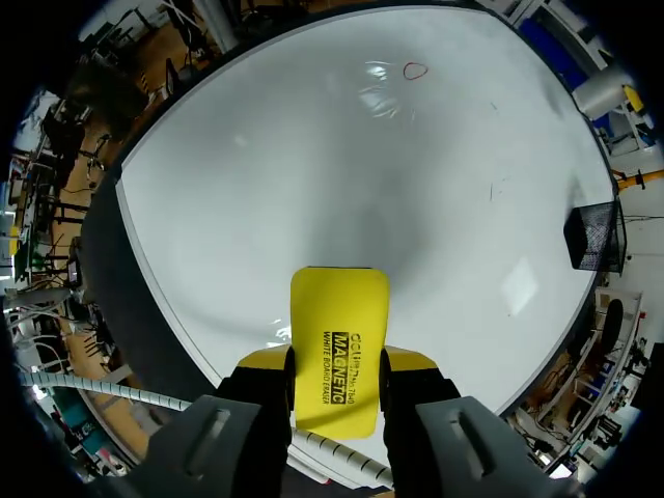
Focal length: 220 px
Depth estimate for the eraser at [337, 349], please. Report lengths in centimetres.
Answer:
10.0
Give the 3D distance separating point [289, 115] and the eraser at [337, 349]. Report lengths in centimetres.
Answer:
19.6
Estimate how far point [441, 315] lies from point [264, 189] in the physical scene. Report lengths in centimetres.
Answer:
19.1
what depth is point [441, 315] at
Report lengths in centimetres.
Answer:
17.5
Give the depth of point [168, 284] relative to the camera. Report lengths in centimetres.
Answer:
17.3
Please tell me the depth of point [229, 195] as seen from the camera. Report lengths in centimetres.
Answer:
17.3
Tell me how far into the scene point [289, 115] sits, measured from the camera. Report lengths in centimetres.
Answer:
17.2
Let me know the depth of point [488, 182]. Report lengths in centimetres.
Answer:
17.4
